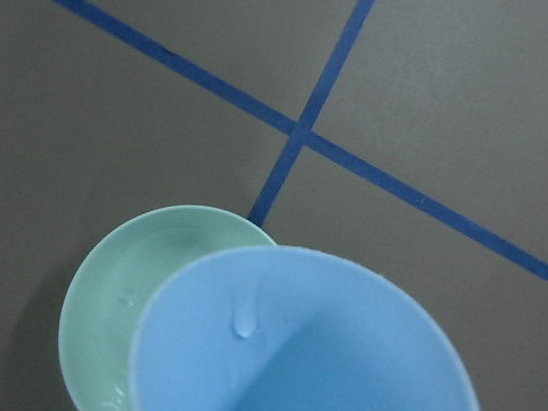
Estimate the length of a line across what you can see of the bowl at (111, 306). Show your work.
Real size ≈ 10.6 cm
Opposite edges: (66, 385), (215, 209)
Size in the image = √((215 − 66)² + (385 − 209)²) = 231 px
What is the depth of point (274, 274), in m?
0.156
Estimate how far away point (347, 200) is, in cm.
31.0
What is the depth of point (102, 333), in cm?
27.1
